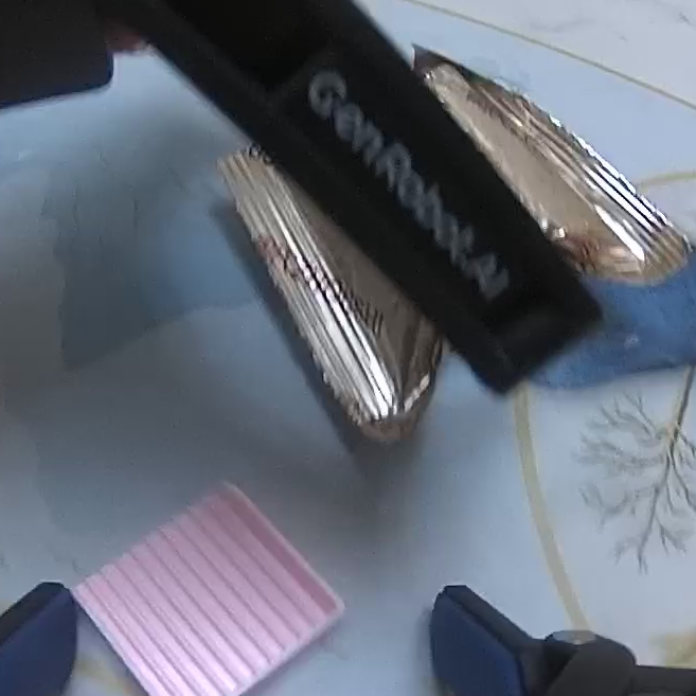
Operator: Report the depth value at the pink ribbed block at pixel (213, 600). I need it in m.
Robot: The depth is 0.167 m.
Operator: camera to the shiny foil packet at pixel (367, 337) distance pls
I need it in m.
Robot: 0.186 m or so.
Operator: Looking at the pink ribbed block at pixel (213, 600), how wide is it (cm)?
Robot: Approximately 4.4 cm.
